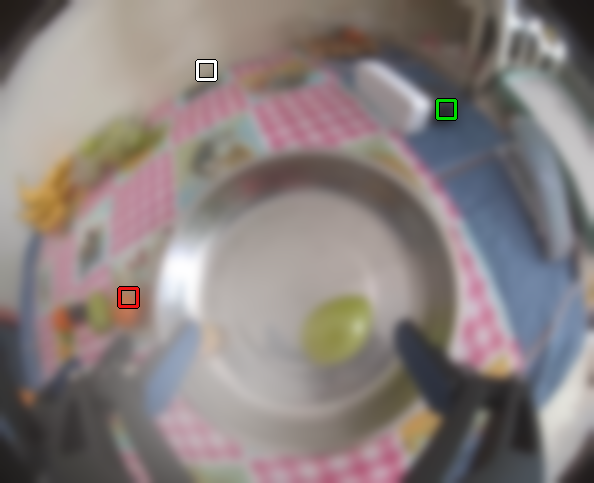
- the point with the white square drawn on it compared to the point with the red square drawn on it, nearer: The point with the red square drawn on it.
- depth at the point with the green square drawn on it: 18.2 centimetres.
